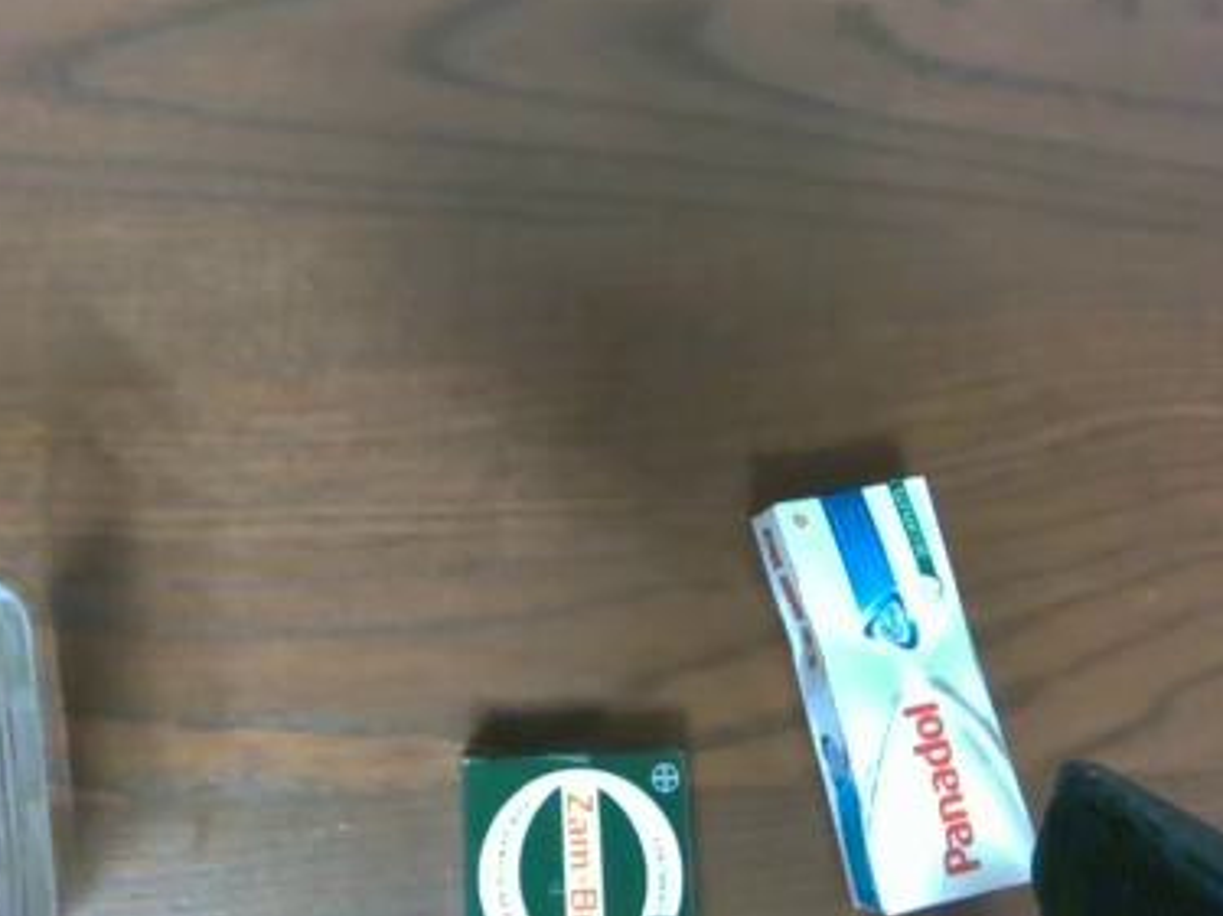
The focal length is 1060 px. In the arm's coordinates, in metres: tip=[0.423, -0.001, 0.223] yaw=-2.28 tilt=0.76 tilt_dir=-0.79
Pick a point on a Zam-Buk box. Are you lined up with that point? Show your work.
Zam-Buk box: pixel (582, 875)
Where the gripper would land, going straight down: (456, 822)
Gap right in the image ~ 0.034 m
Gap up in the image ~ -0.013 m
Image right, in the arm's axes = (cos(yaw), sin(yaw)) = (cos(-2.28), sin(-2.28)) = (-0.651, -0.759)
Image up, in the arm's axes = (-sin(yaw), cos(yaw)) = (0.759, -0.651)
Move = gap right * image right + gap up * image up = 0.034 * (-0.651, -0.759) + (-0.013) * (0.759, -0.651) = (-0.032, -0.017) m
Goal = tip + move = (0.423, -0.001) + (-0.032, -0.017) = (0.391, -0.018) m
Distance to move = sqrt((-0.032)**2 + (-0.017)**2) = 0.036 m
Lined up (within 0.02 m)? 0.036 >= 0.02, so no
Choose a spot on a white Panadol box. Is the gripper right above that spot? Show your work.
White Panadol box: pixel (895, 699)
Where the gripper would land, going straight down: (456, 822)
Gap right in the image ~ 0.124 m
Gap up in the image ~ 0.035 m
Image right, in the arm's axes = (cos(yaw), sin(yaw)) = (cos(-2.28), sin(-2.28)) = (-0.651, -0.759)
Image up, in the arm's axes = (-sin(yaw), cos(yaw)) = (0.759, -0.651)
Move = gap right * image right + gap up * image up = 0.124 * (-0.651, -0.759) + 0.035 * (0.759, -0.651) = (-0.054, -0.117) m
Goal = tip + move = (0.423, -0.001) + (-0.054, -0.117) = (0.369, -0.118) m
Distance to move = sqrt((-0.054)**2 + (-0.117)**2) = 0.129 m
Lined up (within 0.02 m)? 0.129 >= 0.02, so no
